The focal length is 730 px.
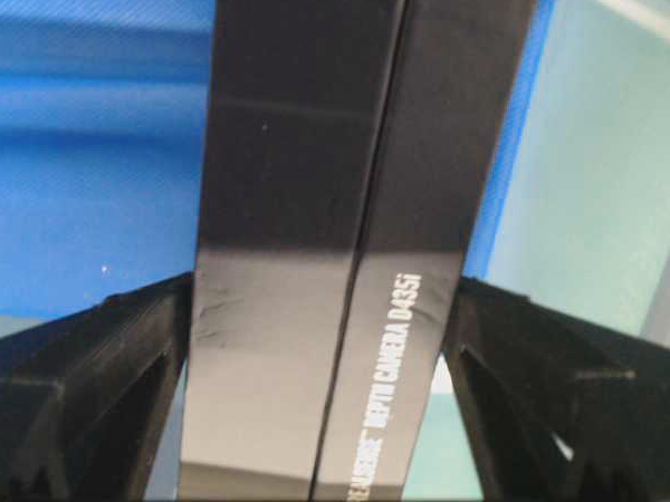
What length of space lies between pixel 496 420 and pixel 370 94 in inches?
2.44

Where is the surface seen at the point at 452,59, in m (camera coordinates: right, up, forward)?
(0.020, 0.033, 0.125)

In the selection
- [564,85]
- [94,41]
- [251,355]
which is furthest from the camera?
[564,85]

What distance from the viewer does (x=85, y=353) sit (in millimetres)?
94

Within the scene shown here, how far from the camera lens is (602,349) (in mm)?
97

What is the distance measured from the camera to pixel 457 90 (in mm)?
127

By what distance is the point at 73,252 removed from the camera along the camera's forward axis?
0.235 m

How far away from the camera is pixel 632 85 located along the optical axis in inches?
9.47

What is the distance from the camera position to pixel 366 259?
0.452 feet

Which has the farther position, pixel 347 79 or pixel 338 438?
pixel 338 438

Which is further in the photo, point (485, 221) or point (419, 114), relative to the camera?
point (485, 221)

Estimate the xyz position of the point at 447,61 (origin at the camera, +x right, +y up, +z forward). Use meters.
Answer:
(0.019, 0.033, 0.125)

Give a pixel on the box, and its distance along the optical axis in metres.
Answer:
(334, 241), 0.136 metres

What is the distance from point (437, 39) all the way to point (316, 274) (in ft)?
0.157

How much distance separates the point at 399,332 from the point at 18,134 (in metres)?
0.140

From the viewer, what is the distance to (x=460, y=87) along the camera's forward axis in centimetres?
12.7

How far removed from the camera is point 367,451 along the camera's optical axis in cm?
15.4
